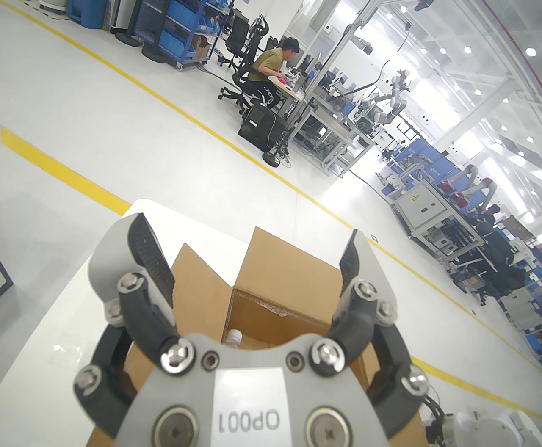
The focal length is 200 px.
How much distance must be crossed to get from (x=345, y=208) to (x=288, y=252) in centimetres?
306.8

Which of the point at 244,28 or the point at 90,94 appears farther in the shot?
the point at 244,28

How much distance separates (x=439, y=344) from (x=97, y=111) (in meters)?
4.28

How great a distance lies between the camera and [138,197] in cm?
136.0

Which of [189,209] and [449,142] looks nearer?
[189,209]

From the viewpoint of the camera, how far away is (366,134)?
3.84m

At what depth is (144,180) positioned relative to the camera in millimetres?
1465

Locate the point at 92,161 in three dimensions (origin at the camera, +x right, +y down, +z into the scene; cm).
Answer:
(-112.3, -40.8, 132.1)

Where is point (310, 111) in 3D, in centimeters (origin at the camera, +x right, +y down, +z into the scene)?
(86.1, -180.5, 327.3)

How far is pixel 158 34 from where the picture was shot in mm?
2569

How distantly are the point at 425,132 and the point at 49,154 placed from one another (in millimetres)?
8330

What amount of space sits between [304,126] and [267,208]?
2672 millimetres

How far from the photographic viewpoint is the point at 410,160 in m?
5.15

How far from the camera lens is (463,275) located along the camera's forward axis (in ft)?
13.38

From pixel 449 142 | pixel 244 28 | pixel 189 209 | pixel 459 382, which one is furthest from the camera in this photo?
pixel 449 142

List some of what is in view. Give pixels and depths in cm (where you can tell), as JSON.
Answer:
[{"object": "box", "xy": [278, 271], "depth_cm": 38.0}, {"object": "bottle", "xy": [233, 336]}]

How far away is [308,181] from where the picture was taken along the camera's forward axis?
121.42 inches

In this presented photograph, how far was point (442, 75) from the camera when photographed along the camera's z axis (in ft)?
17.42
